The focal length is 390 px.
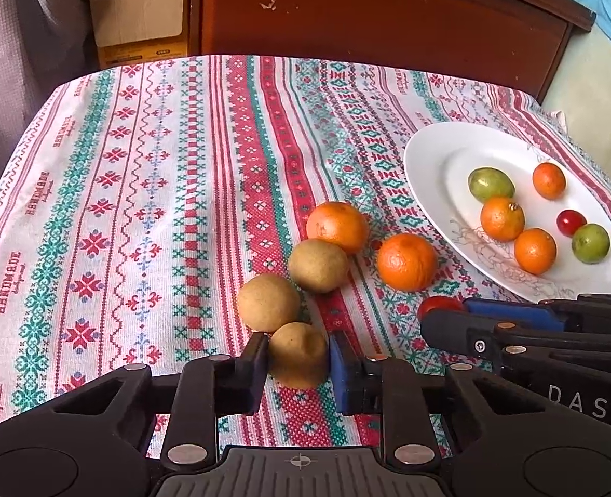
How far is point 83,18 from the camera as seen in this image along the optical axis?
37.1cm

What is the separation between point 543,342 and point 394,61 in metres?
0.358

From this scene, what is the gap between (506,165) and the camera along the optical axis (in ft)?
1.007

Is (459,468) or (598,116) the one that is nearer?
(459,468)

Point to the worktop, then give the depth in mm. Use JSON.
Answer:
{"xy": [135, 201], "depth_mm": 219}

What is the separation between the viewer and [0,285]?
16.1cm

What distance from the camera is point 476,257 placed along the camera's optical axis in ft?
0.695

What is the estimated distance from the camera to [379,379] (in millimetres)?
100

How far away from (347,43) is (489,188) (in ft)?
0.718

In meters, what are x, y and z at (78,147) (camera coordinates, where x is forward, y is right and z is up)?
(0.244, -0.167, 0.074)

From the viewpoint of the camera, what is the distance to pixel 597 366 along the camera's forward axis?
0.086m

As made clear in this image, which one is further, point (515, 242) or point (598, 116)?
point (598, 116)

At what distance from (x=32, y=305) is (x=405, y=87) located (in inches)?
14.82

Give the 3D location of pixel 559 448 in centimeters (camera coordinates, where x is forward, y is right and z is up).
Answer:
(5.4, 4.7, -3.7)

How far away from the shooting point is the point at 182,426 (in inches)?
2.71

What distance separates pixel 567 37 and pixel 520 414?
1.724 feet

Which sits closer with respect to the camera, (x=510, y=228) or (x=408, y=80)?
(x=510, y=228)

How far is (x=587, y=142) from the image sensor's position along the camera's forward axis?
0.382 metres
